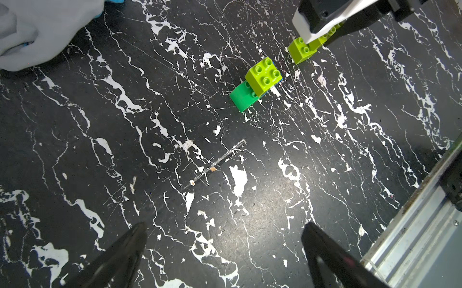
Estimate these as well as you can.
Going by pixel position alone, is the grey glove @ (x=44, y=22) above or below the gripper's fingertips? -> Above.
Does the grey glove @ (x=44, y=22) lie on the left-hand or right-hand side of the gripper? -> left
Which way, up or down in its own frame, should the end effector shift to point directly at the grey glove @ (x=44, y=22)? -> up
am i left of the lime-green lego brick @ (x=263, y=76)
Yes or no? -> Yes.
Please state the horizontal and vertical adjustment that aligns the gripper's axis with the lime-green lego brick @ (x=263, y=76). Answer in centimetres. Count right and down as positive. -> (4.6, -6.6)
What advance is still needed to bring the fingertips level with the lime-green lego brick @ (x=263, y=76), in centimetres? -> 14.5
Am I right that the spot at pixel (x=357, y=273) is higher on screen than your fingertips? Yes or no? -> No.
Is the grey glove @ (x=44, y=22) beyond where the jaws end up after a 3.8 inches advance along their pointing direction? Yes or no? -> Yes.
